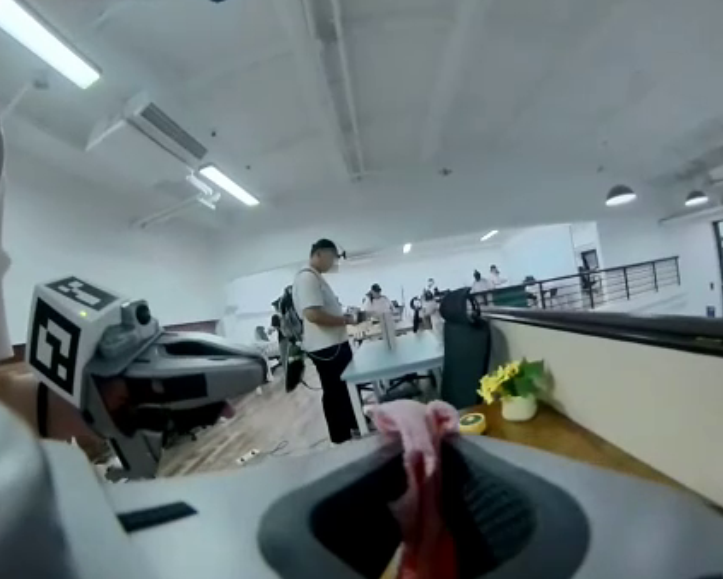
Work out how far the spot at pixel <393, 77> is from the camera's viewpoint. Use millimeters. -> ~2465 mm
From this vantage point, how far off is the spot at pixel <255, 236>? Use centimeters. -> ~498.4 cm
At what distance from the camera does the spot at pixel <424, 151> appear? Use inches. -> ~151.8 in
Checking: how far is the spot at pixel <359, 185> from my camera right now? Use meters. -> ~4.453 m
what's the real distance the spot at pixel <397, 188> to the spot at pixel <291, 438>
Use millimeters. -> ~3958 mm
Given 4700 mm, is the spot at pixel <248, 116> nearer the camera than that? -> Yes
